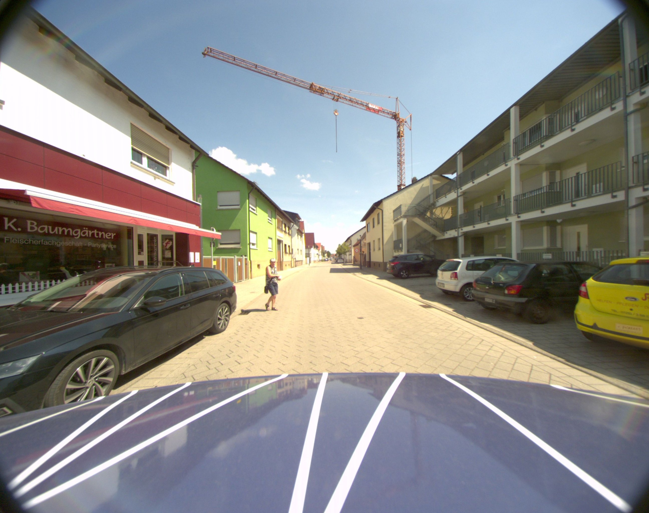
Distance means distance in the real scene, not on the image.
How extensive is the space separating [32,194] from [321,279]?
14.1 metres

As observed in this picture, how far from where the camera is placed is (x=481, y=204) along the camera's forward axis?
18.4m

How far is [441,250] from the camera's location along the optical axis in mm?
22772

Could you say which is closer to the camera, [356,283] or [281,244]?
[356,283]

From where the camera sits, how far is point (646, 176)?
28.7ft

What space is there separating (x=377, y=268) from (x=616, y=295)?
76.1 ft

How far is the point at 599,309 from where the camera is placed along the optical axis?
11.4ft

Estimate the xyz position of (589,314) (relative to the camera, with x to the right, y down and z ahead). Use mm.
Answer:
(4191, 878, 3625)

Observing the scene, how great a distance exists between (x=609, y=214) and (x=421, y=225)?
1174cm

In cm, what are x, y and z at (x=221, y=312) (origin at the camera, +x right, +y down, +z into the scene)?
(-228, 118, 502)

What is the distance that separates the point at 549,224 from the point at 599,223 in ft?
5.58

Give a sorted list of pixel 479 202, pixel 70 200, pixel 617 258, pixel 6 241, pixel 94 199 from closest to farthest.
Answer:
pixel 6 241 → pixel 70 200 → pixel 94 199 → pixel 617 258 → pixel 479 202

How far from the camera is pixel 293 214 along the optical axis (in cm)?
4319

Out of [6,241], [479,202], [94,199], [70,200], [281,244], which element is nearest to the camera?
[6,241]

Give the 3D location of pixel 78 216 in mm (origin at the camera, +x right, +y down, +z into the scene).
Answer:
(-4528, -771, 4174)

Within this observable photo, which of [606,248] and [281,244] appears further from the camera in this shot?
[281,244]

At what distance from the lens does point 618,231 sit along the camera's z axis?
9653 millimetres

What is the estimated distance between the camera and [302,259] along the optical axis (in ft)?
157

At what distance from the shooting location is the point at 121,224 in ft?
16.5

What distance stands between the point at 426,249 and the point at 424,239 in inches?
88.1

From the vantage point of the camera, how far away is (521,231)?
39.6 ft

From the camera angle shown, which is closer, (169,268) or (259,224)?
(169,268)

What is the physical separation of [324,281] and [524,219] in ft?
38.2
